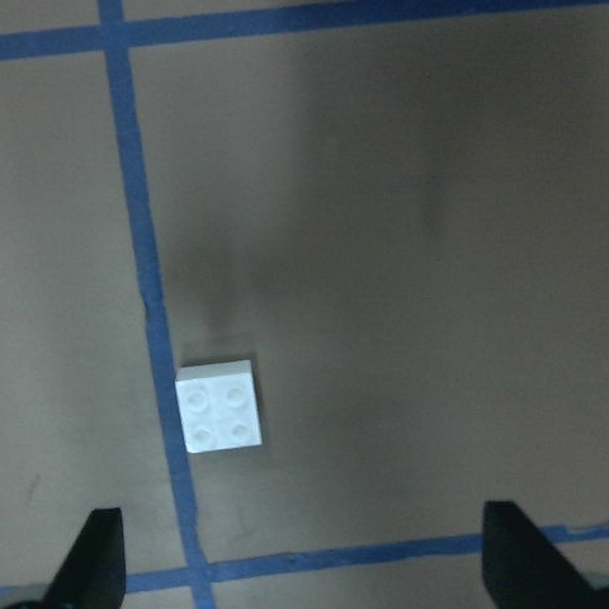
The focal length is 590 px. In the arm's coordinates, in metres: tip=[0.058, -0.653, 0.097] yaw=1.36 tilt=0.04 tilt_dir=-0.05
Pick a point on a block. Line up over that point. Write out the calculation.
Block: at (221, 407)
Where the gripper would land: (281, 399)
Gap right in the picture ≈ -0.025 m
Gap up in the picture ≈ 0.004 m
Picture right, in the arm's axes = (cos(yaw), sin(yaw)) = (cos(1.36), sin(1.36)) = (0.209, 0.978)
Picture up, in the arm's axes = (-sin(yaw), cos(yaw)) = (-0.978, 0.209)
Move = gap right × picture right + gap up × picture up = -0.025 × (0.209, 0.978) + 0.004 × (-0.978, 0.209) = (-0.009, -0.024) m
Target = tip + move = (0.058, -0.653) + (-0.009, -0.024) = (0.049, -0.677) m
Distance to move = √((-0.009)² + (-0.024)²) = 0.026 m
Lined up already (within 0.02 m)? 0.026 ≥ 0.02, so no
